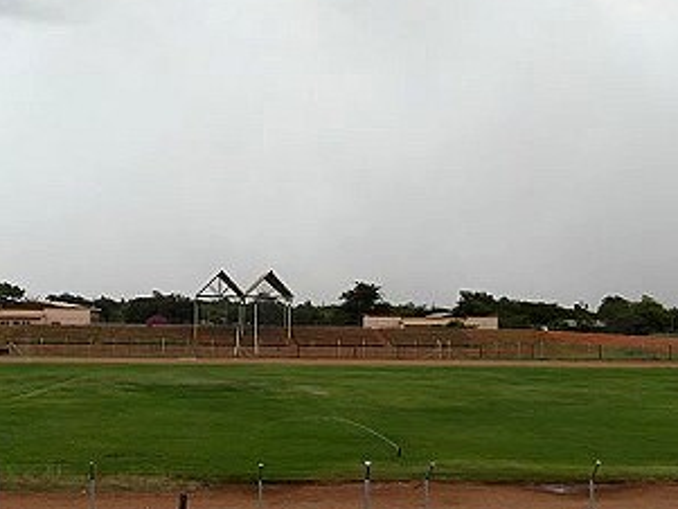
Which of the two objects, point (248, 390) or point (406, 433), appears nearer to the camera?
point (406, 433)

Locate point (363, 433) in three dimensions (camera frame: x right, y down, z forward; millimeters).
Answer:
(791, 5956, 35974)

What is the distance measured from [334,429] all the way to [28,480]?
44.1 feet

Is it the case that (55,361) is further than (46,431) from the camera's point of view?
Yes

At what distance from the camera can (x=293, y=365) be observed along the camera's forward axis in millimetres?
72769

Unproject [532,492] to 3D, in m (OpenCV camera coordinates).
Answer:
(4.63, 5.74, 26.55)

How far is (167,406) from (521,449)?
1523cm

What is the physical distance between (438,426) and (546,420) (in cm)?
515

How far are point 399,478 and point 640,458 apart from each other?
8926 mm

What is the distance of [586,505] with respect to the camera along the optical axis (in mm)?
24780

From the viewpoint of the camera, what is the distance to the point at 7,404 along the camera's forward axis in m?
42.3

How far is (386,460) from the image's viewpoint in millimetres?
30466

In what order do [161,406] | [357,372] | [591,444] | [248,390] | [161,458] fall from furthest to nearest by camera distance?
1. [357,372]
2. [248,390]
3. [161,406]
4. [591,444]
5. [161,458]

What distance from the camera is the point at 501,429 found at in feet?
126

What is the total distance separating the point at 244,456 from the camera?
30.6 meters

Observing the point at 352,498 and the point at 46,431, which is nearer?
the point at 352,498

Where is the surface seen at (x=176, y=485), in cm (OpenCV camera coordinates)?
(-397, 566, 2609)

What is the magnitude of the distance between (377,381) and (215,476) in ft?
103

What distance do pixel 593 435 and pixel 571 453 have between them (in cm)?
470

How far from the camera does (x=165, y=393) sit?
48.1 meters

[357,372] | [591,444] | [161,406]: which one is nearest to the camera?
[591,444]

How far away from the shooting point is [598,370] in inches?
2831

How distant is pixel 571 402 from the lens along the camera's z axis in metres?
48.6
